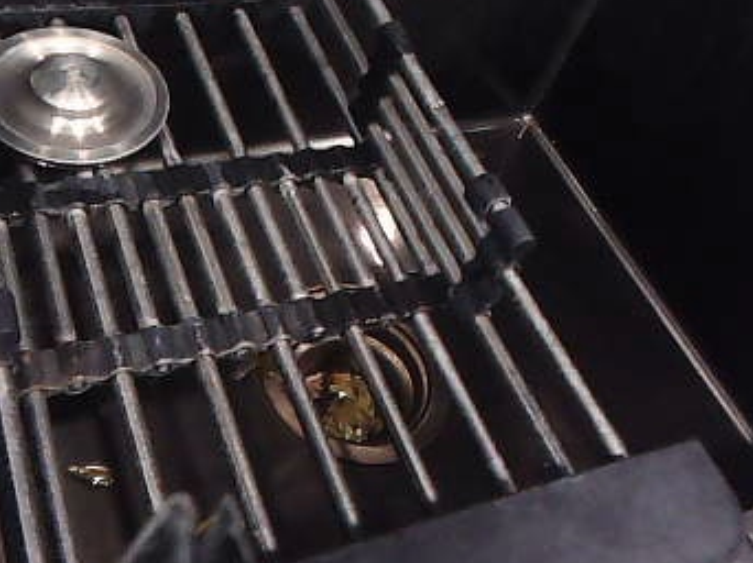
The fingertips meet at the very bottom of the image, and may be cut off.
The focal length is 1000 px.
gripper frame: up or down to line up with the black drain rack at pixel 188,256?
down
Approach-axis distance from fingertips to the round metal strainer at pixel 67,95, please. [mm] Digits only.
327
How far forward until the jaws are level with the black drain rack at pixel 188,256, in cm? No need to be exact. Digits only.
28
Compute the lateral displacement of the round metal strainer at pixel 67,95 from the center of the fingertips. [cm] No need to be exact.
10 left
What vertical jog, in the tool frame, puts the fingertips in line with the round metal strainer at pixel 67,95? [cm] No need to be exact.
11 down
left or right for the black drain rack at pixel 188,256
left
